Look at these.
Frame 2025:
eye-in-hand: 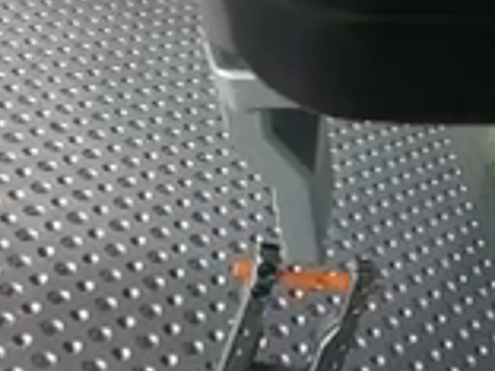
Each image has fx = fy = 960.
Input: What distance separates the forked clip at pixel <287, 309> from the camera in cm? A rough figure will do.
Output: 48
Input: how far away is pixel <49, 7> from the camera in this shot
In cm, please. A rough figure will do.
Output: 68
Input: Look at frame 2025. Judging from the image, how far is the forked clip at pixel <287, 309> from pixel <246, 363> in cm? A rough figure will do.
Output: 23
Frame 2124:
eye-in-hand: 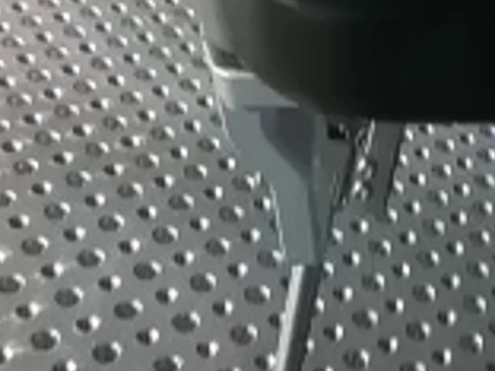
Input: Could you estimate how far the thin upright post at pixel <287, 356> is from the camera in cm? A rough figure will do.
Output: 28
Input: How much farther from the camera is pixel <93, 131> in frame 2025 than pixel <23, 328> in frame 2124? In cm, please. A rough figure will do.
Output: 24
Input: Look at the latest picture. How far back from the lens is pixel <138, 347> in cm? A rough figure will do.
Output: 33
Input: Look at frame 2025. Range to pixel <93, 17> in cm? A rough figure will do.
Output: 69
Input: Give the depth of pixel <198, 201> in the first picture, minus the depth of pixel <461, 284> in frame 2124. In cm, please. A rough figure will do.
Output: 17
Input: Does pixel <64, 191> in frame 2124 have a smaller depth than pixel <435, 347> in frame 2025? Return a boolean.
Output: true
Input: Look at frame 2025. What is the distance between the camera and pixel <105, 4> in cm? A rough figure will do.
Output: 71
